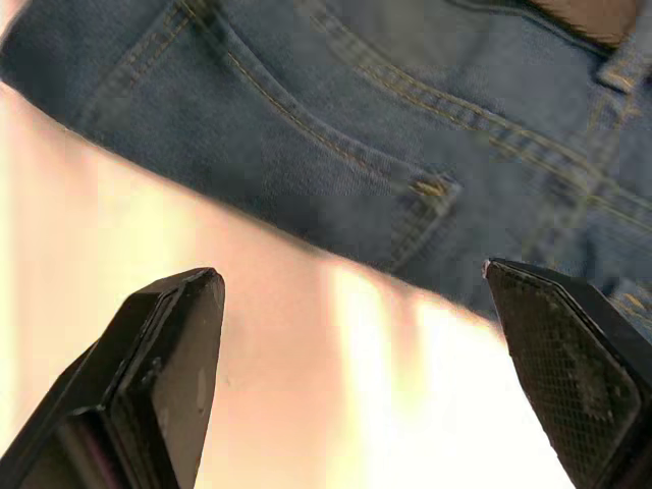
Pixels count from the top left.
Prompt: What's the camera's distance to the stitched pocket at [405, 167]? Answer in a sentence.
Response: The depth is 17.2 cm.

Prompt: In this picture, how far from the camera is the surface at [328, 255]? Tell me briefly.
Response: About 17.8 cm from the camera.

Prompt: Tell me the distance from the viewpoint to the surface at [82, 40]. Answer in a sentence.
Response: The surface at [82, 40] sits about 19.3 cm away.

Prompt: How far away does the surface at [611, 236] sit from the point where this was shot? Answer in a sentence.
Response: That's 16.6 cm.

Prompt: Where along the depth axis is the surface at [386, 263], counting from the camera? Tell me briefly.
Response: Around 17.3 cm.

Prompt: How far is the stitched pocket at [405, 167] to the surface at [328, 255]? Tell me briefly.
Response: About 5.1 cm.

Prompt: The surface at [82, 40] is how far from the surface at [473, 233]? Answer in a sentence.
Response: It comes to 20.6 cm.

